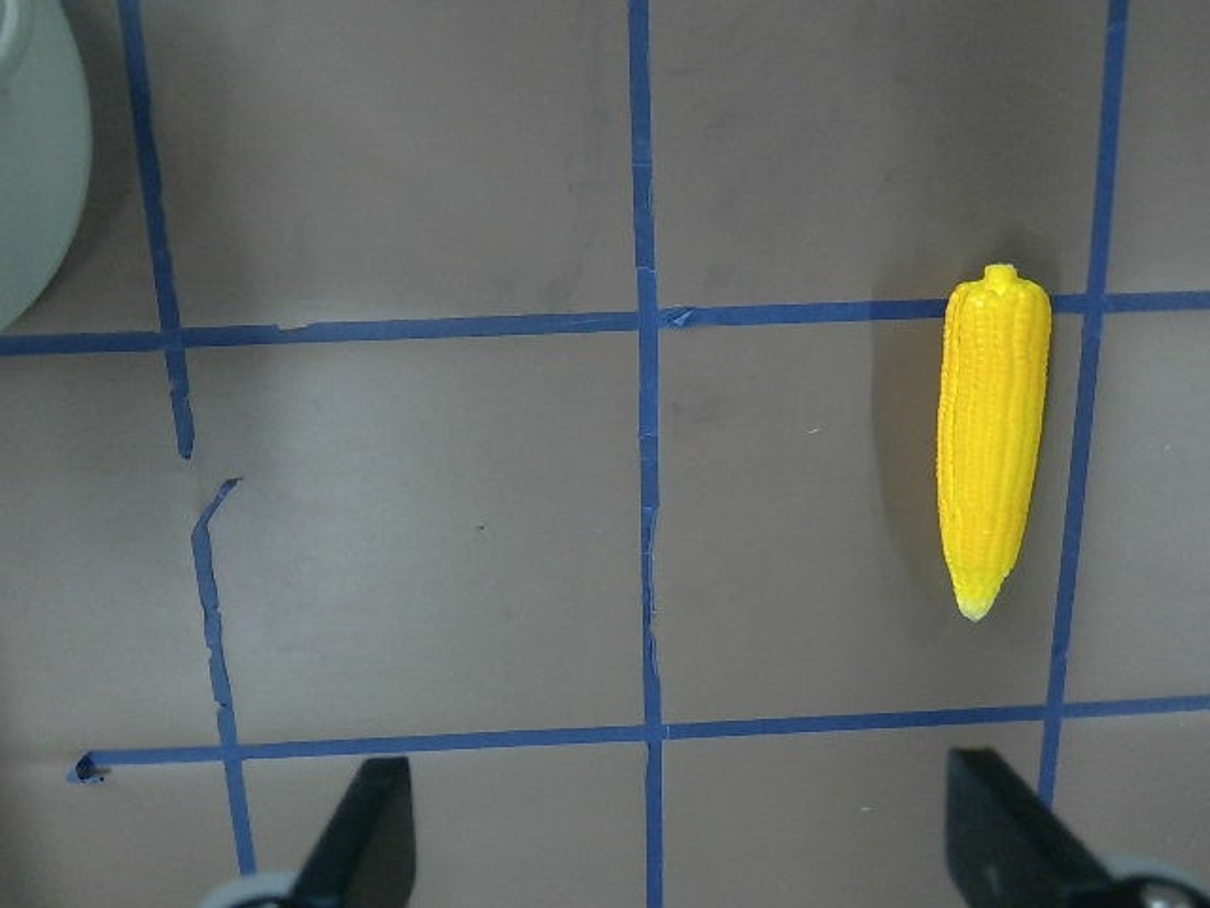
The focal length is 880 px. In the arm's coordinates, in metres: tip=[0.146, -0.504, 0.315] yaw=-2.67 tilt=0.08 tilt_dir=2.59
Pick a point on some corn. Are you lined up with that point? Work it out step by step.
Corn: at (997, 316)
Where the gripper would land: (611, 465)
Error right in the picture ≈ 0.184 m
Error up in the picture ≈ 0.075 m
Picture right, in the arm's axes = (cos(yaw), sin(yaw)) = (cos(-2.67), sin(-2.67)) = (-0.891, -0.454)
Picture up, in the arm's axes = (-sin(yaw), cos(yaw)) = (0.454, -0.891)
Move = error right · picture right + error up · picture up = 0.184 · (-0.891, -0.454) + 0.075 · (0.454, -0.891) = (-0.130, -0.150) m
Target = tip + move = (0.146, -0.504) + (-0.130, -0.150) = (0.016, -0.654) m
Length of the move = √((-0.130)² + (-0.150)²) = 0.198 m
Lined up (within 0.02 m)? 0.198 ≥ 0.02, so no
